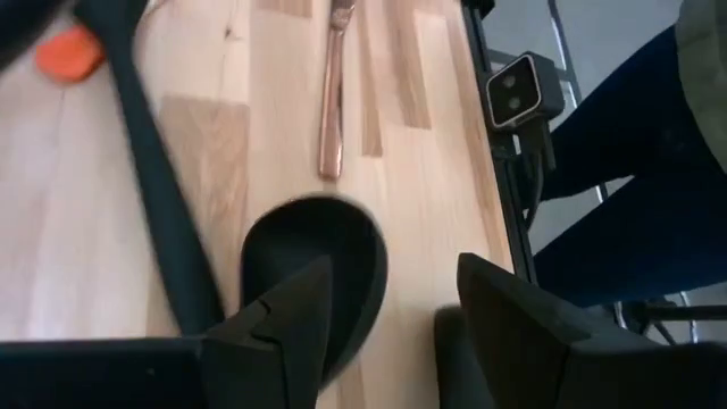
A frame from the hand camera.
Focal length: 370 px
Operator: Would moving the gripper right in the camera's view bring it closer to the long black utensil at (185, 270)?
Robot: no
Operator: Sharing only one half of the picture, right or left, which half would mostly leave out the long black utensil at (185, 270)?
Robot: right
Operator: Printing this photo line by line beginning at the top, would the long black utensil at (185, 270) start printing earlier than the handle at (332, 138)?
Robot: no
